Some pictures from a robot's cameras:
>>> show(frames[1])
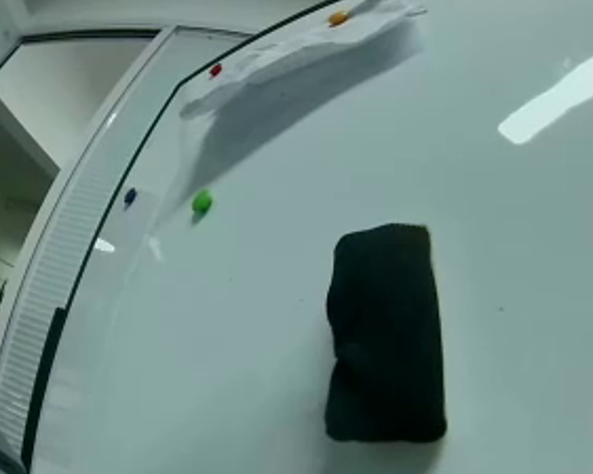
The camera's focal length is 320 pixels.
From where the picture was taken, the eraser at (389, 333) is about 12.2 centimetres away.
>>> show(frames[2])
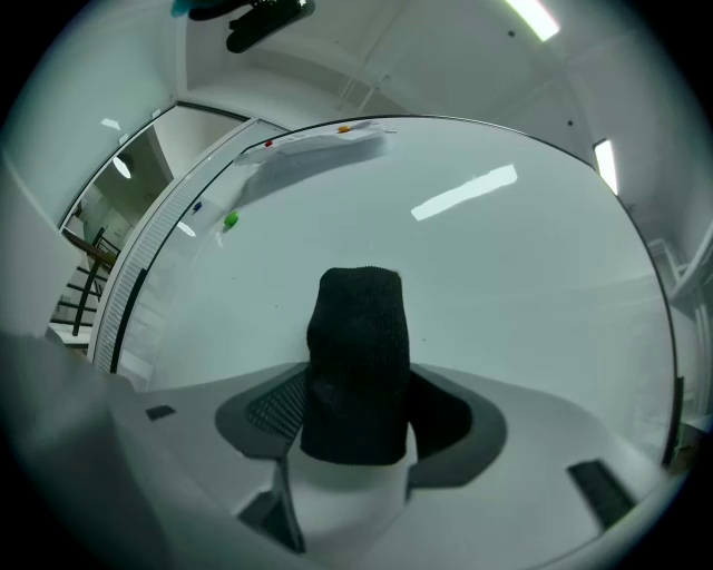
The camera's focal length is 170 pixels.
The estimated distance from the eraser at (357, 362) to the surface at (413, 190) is 15.9 centimetres.
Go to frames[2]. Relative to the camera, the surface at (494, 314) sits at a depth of 9.0 centimetres.
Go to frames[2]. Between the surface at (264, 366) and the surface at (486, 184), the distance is 27.7 centimetres.
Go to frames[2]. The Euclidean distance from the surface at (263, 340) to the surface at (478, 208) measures 21.8 centimetres.
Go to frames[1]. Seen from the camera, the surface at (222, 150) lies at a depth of 42.8 centimetres.
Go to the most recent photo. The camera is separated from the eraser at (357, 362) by 8.4 centimetres.
